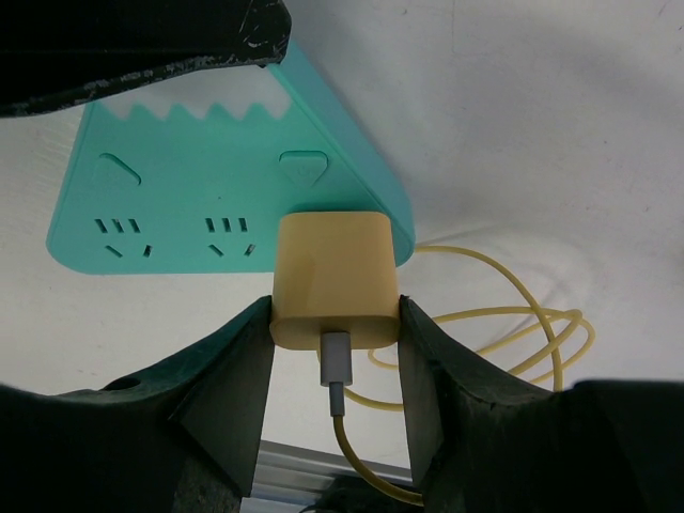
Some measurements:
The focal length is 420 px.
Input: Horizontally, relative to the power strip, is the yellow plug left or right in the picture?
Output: right
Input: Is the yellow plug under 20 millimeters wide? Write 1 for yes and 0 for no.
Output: 0
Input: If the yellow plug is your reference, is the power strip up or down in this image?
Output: up
